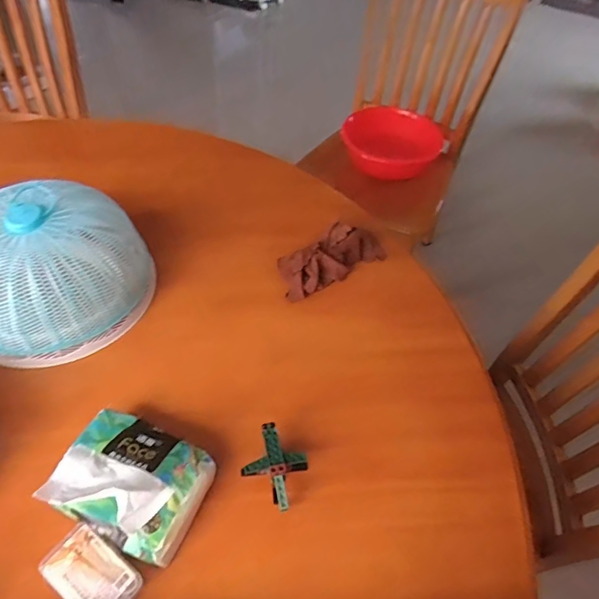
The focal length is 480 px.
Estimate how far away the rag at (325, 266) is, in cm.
68.6
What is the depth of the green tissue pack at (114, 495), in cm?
46.7
